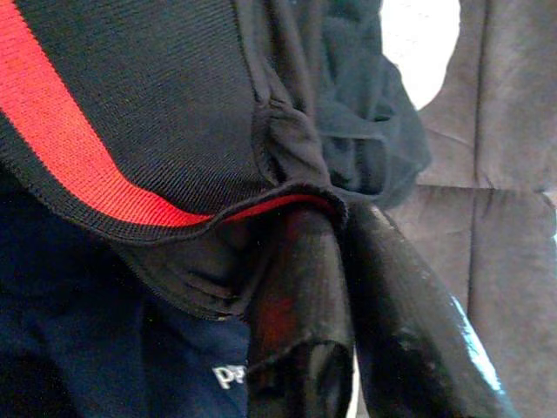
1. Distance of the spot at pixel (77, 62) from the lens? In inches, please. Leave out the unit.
3.0
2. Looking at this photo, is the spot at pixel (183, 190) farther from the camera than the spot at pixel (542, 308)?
no
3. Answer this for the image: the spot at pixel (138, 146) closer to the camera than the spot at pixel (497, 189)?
yes
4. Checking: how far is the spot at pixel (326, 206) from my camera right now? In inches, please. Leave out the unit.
3.1
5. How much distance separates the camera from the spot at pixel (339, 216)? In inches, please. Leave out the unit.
3.1
